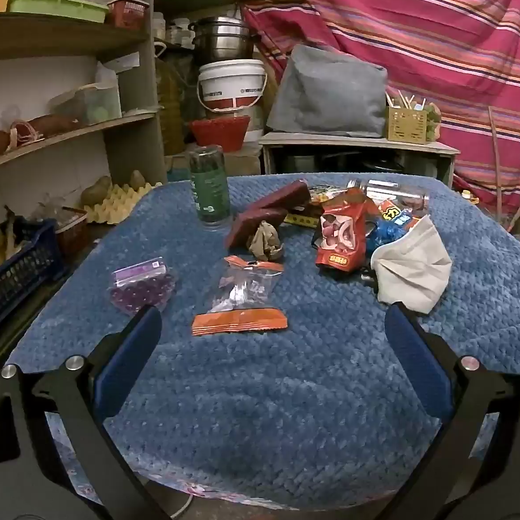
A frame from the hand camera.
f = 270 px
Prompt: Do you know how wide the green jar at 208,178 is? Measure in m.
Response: 0.055 m

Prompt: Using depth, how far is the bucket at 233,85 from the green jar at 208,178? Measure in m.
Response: 0.814 m

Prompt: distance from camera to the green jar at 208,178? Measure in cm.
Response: 39.6 cm

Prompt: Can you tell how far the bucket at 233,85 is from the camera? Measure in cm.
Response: 101.5 cm

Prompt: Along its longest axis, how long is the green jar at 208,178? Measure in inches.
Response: 4.9 in

